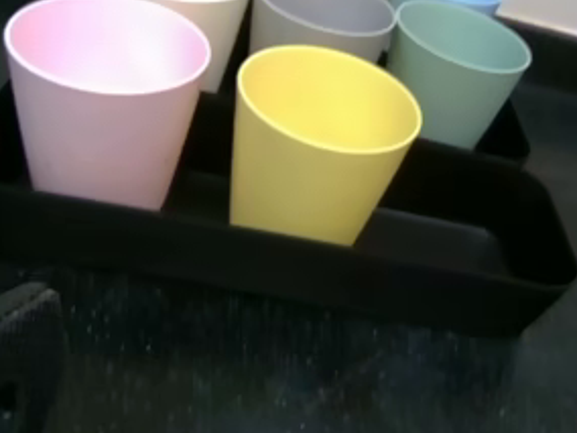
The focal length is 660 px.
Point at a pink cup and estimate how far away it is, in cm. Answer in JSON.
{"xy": [108, 55], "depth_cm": 30.5}
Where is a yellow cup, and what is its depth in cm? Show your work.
Position in the image: (326, 114)
Opposite edges: (304, 237), (338, 51)
Size in pixels = sqrt((338 - 304)^2 + (237 - 51)^2) = 189 px
Physical size: about 9.1 cm
Depth = focal length * physical size / size in pixels = 660 * 9.1 / 189 = 31.8 cm
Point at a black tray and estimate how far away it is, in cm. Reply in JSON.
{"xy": [480, 226], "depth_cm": 38.9}
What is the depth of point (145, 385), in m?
0.260
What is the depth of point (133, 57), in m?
0.307
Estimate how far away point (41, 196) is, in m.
0.264
